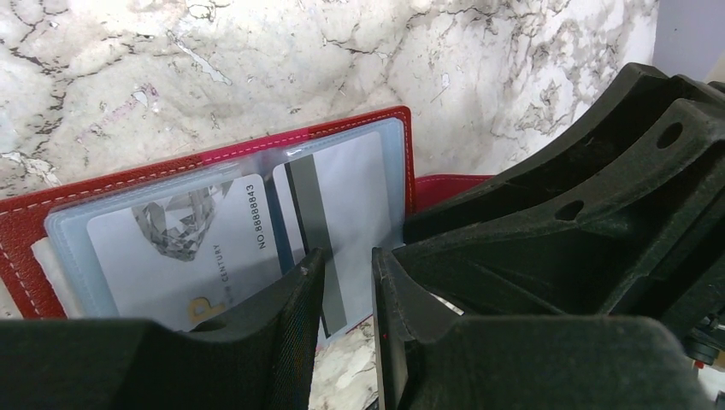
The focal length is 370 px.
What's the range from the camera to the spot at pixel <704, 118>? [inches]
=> 3.7 inches from the camera.
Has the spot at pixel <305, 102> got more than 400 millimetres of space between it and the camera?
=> no
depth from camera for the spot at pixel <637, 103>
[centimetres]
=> I'd estimate 13.6 centimetres.
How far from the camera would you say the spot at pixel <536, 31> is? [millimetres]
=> Around 258 millimetres.
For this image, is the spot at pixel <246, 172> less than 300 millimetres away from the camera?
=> yes
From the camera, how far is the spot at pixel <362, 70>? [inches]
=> It's roughly 6.5 inches from the lens.
